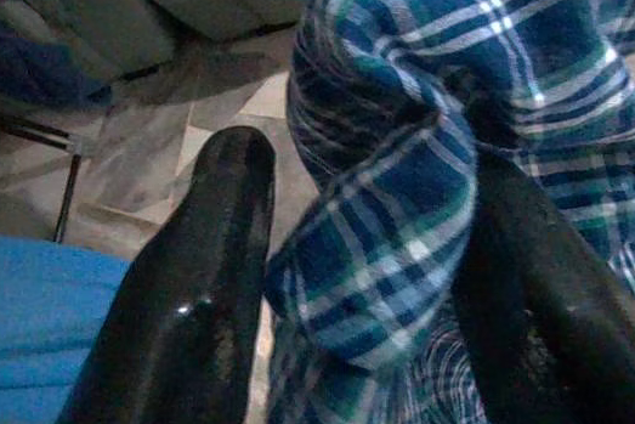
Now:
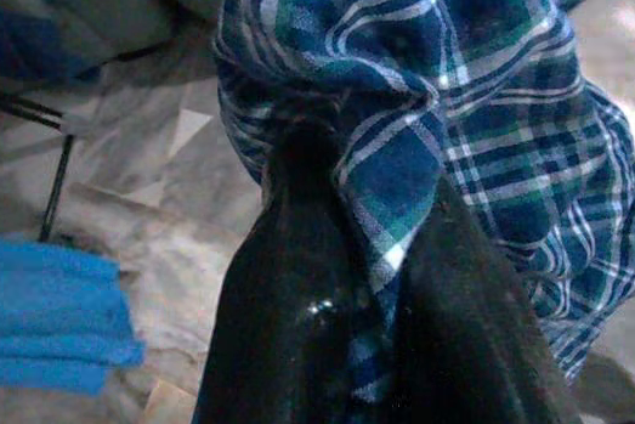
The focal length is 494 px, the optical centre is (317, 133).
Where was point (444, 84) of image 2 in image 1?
moved
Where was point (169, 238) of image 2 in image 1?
hidden
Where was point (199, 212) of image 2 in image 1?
hidden
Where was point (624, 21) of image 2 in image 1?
hidden
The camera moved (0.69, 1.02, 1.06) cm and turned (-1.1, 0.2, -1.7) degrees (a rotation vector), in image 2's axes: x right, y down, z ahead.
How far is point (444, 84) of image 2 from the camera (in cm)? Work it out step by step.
In image 1: it moved, so can't triangulate
Depth ≈ 7.3 cm
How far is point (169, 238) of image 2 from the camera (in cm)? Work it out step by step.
In image 1: hidden, so can't triangulate
Depth ≈ 103.4 cm
